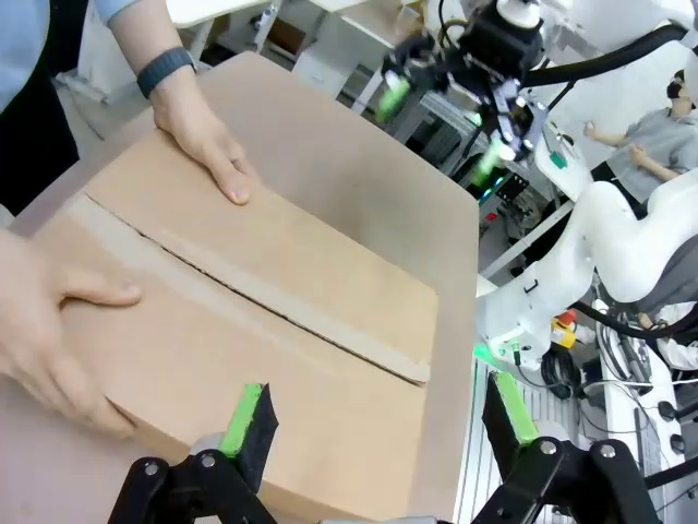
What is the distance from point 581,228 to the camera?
653mm

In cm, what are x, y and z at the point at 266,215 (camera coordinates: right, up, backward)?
(-8.4, 6.1, -35.5)

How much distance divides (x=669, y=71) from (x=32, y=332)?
3.202 m

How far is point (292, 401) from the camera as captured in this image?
28.2cm

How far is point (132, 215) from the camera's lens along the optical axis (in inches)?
10.86

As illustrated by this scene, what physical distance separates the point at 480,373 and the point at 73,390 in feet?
2.316

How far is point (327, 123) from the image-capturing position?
2.212 feet

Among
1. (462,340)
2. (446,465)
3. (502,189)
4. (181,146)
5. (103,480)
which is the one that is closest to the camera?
(103,480)

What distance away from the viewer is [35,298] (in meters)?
0.182

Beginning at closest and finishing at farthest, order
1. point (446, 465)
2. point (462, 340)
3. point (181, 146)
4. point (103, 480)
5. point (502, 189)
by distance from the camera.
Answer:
point (103, 480), point (181, 146), point (446, 465), point (462, 340), point (502, 189)

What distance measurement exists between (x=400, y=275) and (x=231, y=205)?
0.189 meters

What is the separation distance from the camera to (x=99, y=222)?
0.256 m

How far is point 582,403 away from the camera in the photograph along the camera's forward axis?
0.854m

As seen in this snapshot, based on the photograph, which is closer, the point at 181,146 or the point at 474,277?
the point at 181,146

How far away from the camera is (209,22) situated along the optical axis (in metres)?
0.885

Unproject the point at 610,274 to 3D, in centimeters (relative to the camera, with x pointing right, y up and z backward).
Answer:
(41.6, 1.2, -55.7)

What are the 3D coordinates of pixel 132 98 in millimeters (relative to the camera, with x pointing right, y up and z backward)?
(-1058, 861, -1511)

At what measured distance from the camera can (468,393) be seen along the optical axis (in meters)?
0.532

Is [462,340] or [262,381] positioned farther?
[462,340]

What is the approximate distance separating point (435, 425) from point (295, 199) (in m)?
0.354

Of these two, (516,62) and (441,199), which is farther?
(441,199)

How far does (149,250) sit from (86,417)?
0.133 metres

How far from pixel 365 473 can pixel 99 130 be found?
1.725m
